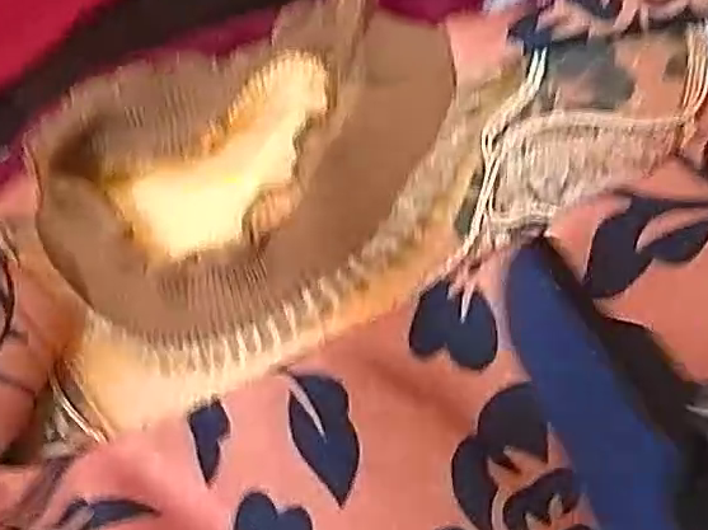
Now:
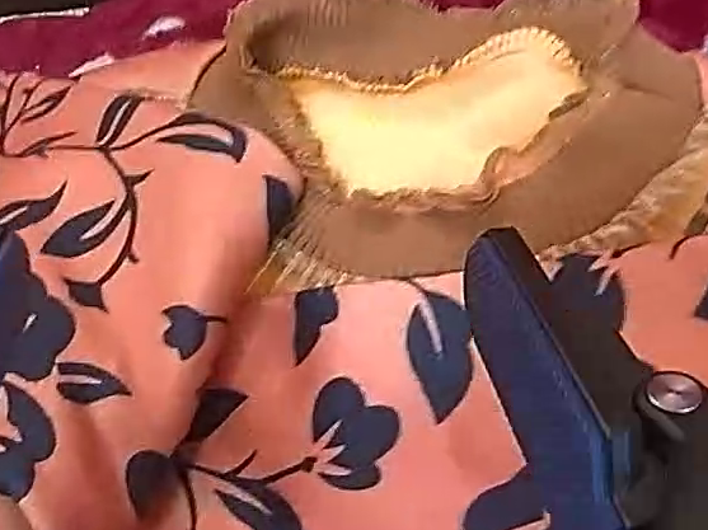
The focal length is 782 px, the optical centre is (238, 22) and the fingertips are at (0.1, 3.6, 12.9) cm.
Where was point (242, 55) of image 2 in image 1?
[48, 172]
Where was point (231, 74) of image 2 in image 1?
[49, 191]
